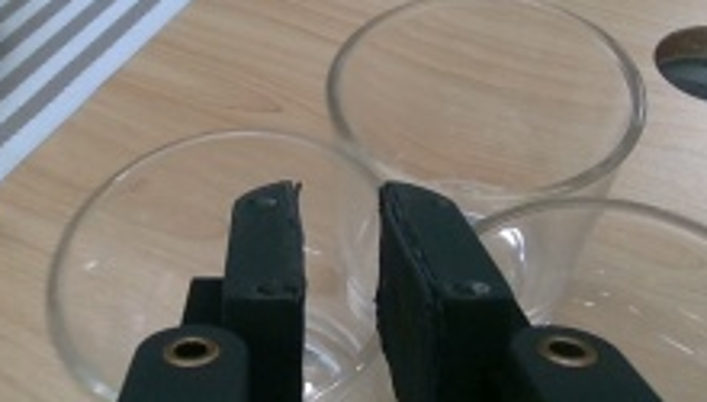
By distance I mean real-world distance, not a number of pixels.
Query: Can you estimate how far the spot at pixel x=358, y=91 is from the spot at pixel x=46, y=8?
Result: About 9.4 in.
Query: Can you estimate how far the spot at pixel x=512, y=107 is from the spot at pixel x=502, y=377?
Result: About 5.3 in.
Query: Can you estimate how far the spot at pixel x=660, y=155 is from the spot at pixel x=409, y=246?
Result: About 8.1 in.
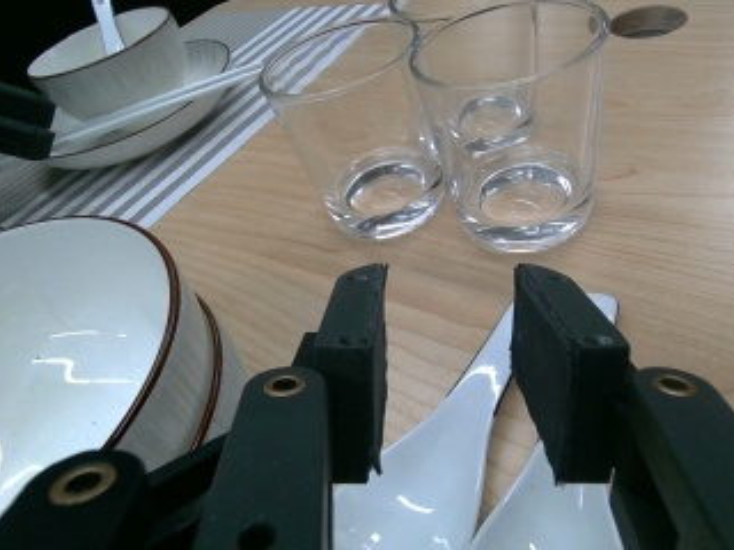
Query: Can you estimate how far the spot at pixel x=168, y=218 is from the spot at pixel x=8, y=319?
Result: About 6.7 in.
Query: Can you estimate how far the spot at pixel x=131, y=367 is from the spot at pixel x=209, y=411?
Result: About 2.1 in.
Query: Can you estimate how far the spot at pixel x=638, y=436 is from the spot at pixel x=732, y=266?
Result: About 6.3 in.
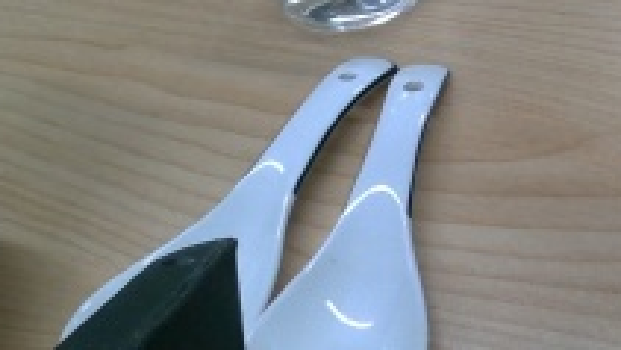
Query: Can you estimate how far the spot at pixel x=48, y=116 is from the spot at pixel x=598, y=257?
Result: About 7.9 in.
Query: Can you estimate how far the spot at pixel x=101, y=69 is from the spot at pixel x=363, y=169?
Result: About 5.3 in.
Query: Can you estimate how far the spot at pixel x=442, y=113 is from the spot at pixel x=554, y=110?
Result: About 1.4 in.
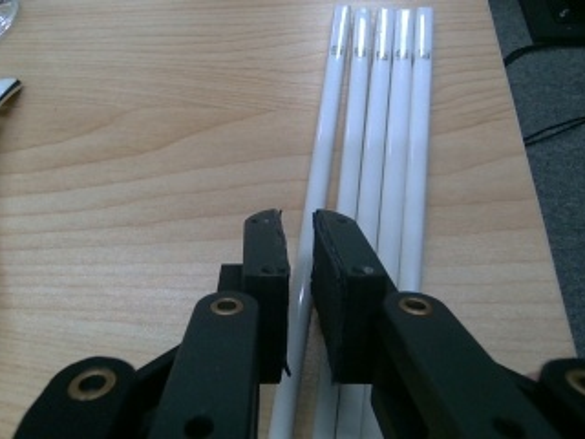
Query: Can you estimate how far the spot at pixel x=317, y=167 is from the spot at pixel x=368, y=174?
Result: About 0.7 in.
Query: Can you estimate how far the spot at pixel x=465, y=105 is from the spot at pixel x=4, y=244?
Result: About 6.7 in.
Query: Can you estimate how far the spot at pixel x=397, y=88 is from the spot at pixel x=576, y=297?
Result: About 33.4 in.
